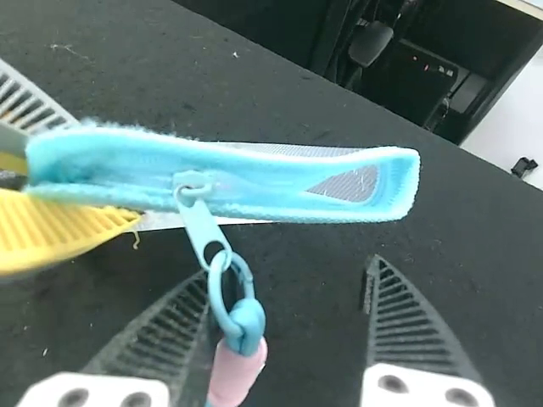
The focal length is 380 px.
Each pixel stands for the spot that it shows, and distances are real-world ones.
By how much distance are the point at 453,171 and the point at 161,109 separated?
293mm

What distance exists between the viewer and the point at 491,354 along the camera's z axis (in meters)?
0.261

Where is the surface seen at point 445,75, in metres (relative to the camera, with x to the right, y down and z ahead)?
(0.638, -0.496, 1.489)

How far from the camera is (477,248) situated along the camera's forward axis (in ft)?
1.069

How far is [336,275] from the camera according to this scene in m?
0.273

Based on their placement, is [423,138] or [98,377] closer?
[98,377]

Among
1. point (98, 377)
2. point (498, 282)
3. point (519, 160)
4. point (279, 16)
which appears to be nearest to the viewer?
point (98, 377)

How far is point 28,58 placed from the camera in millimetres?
347

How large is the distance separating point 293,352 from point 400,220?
15.3 cm

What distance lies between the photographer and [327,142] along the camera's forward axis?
37.4 cm

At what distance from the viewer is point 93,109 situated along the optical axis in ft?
1.064

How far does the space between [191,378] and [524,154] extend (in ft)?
5.997

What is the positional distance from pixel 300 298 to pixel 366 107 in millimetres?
266

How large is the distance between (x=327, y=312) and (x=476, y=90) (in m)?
1.664

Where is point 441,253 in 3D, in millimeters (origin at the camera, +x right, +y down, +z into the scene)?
(131, 40, 312)

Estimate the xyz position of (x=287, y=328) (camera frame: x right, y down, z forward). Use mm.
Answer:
(4, 78, 239)

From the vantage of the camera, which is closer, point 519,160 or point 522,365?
point 522,365

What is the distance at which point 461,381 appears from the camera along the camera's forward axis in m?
0.081

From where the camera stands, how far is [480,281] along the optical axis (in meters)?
0.302

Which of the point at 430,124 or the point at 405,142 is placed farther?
the point at 430,124

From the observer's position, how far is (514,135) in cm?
157.9

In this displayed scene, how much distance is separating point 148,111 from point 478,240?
311 mm

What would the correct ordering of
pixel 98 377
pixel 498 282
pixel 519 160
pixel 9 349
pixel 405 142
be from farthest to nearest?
pixel 519 160
pixel 405 142
pixel 498 282
pixel 9 349
pixel 98 377
